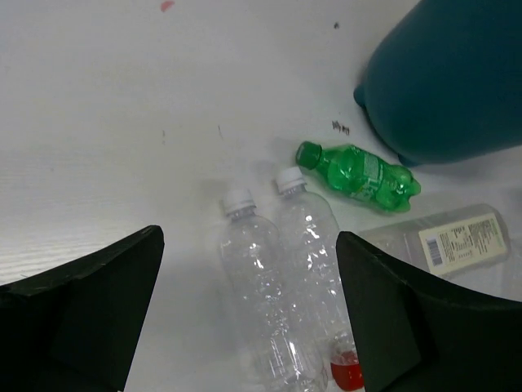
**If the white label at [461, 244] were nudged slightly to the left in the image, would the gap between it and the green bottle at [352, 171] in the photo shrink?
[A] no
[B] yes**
B

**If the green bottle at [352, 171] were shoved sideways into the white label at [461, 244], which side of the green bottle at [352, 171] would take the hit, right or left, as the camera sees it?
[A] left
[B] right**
B

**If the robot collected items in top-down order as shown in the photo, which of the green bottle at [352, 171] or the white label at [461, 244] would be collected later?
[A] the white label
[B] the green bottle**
A

